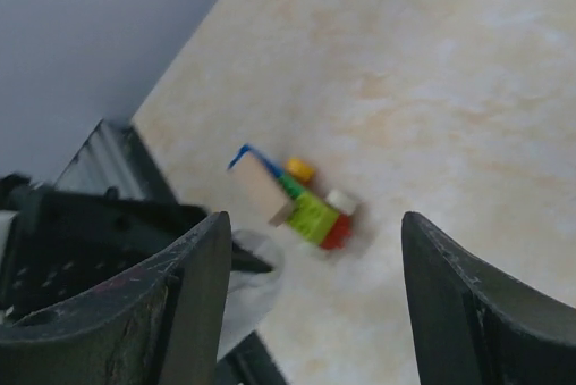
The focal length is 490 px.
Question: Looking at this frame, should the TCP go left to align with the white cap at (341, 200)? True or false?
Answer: False

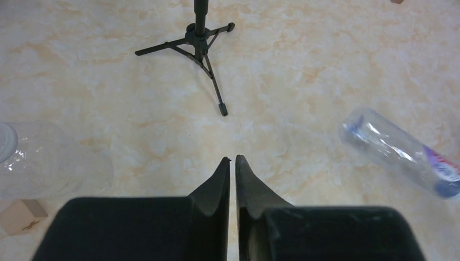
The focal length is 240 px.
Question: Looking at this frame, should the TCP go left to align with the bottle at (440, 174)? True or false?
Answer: False

